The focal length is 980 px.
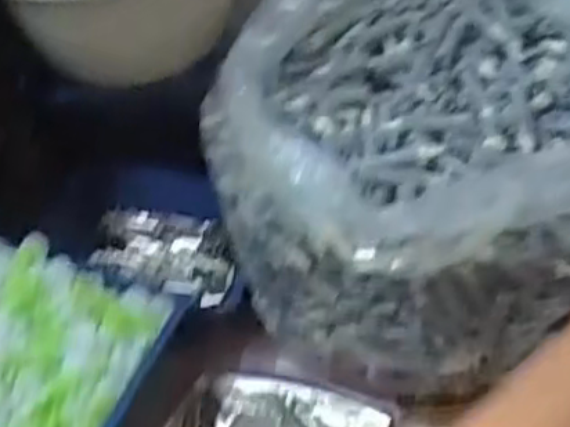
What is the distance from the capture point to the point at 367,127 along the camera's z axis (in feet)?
1.777

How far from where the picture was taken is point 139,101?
642mm

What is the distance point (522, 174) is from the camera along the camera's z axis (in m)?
0.482

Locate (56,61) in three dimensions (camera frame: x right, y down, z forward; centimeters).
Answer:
(-15.1, -10.0, 64.3)

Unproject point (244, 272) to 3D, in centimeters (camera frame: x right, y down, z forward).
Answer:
(-2.4, 3.5, 57.9)

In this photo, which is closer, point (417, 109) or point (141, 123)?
point (417, 109)

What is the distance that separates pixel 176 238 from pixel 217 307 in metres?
0.068

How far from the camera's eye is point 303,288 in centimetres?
52.6

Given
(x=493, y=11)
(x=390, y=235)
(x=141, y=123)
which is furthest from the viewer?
(x=141, y=123)

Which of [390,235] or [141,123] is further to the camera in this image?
[141,123]

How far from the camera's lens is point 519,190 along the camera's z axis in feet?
1.544

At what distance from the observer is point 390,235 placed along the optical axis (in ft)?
1.525

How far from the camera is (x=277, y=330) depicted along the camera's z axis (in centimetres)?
56.5

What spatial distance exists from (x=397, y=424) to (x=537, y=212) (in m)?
0.144

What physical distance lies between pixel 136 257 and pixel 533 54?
277 millimetres

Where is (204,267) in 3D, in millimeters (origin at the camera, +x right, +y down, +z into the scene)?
(-51, 34, 620)

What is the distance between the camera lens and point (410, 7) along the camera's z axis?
608 mm

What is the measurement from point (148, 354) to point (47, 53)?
0.235 m

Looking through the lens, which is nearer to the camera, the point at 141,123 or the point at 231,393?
the point at 231,393

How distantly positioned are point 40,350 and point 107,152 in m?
0.174

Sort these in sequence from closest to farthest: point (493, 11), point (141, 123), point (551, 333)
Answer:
point (551, 333) → point (493, 11) → point (141, 123)

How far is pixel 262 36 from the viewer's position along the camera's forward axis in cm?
56.6

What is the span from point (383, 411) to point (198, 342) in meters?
0.118
